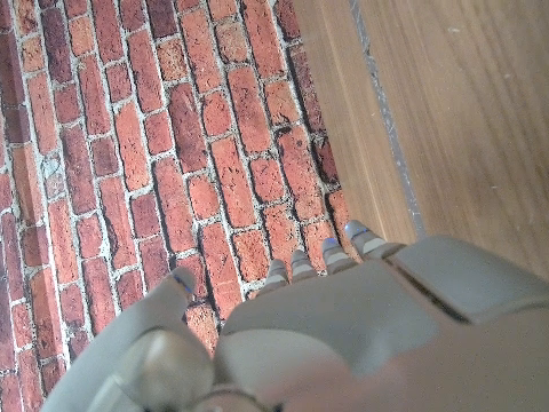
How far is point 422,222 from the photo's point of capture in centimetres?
23.9

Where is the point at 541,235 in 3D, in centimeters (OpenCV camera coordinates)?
(12.6, 1.3, 13.1)

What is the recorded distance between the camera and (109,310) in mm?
521

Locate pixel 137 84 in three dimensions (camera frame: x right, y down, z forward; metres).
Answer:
(-0.318, -0.258, 0.571)

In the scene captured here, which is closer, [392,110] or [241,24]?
[392,110]

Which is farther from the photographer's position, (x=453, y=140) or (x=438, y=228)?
(x=438, y=228)

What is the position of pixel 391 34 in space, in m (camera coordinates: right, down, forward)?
(0.093, -0.126, 0.216)

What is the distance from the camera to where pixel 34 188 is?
0.566 m

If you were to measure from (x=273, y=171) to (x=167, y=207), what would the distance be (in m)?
0.241

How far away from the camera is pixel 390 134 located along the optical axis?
0.258m

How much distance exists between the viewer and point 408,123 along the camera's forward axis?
221 mm

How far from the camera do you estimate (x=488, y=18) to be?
0.428ft

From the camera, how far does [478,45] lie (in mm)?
139

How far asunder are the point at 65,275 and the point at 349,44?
68.1 centimetres

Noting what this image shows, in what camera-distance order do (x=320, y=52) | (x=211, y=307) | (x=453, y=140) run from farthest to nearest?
(x=211, y=307), (x=320, y=52), (x=453, y=140)

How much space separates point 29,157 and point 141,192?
0.313 metres

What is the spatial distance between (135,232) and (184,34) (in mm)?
426

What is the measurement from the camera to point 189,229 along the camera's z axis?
52.8cm

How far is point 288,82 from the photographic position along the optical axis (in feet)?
1.804

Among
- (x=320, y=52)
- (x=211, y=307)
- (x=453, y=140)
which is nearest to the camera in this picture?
(x=453, y=140)

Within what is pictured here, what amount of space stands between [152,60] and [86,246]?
1.376ft

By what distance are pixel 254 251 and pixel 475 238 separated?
1.277ft

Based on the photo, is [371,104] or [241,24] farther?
[241,24]
